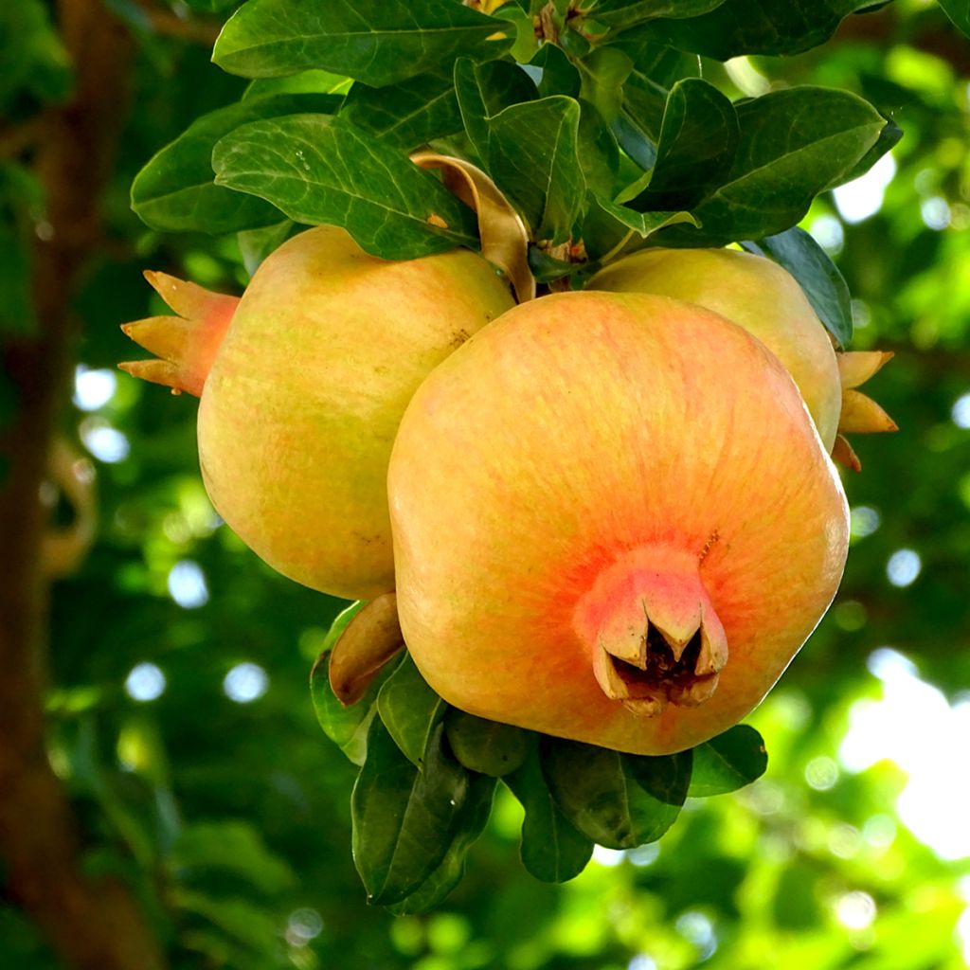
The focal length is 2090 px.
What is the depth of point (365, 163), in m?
0.44
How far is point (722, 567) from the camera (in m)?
0.38
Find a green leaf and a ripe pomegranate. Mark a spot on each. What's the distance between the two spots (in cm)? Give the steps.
Green leaf: pixel (345, 185), depth: about 43.5 cm
Ripe pomegranate: pixel (613, 523), depth: about 38.0 cm
Gap across the image: about 8.7 cm
Depth gap = 43.5 - 38.0 = 5.5 cm
Distance = sqrt(gap across the image^2 + depth gap^2) = sqrt(8.7^2 + 5.5^2) = 10.3 cm
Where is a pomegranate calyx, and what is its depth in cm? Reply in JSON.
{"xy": [654, 633], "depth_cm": 38.3}
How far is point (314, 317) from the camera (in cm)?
42.2
